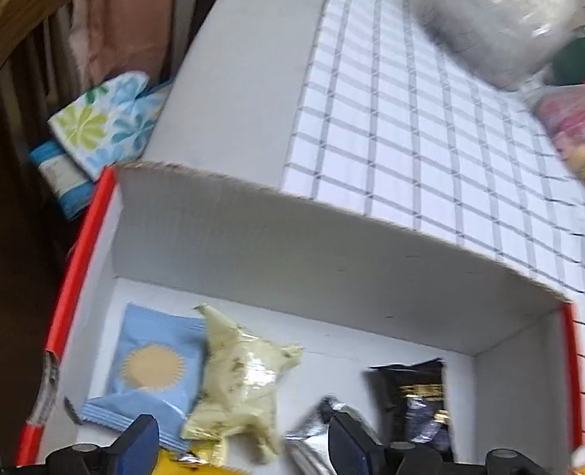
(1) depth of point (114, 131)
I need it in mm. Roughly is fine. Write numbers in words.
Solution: six hundred ten millimetres
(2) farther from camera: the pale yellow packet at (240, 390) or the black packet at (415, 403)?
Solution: the black packet
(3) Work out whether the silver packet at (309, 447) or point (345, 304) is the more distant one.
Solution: point (345, 304)
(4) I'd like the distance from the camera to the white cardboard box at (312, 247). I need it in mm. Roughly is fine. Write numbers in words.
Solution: two hundred forty-six millimetres
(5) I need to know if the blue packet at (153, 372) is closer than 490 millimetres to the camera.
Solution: yep
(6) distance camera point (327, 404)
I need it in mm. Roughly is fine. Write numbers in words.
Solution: two hundred seventy-four millimetres
